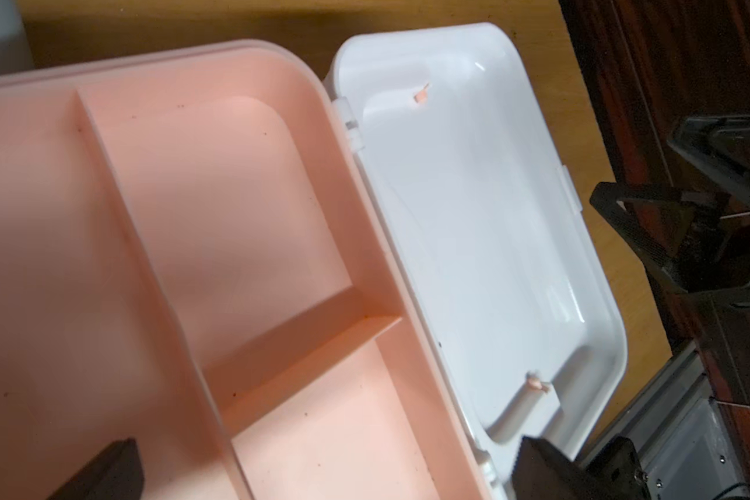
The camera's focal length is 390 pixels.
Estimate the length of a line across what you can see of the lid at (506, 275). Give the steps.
True size ~ 21.6 cm
Edges: (407, 31), (577, 450)
Size in pixels = sqrt((577 - 407)**2 + (450 - 31)**2) = 452 px
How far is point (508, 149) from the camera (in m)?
0.25
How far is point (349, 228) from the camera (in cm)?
16.2
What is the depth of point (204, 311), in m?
0.14
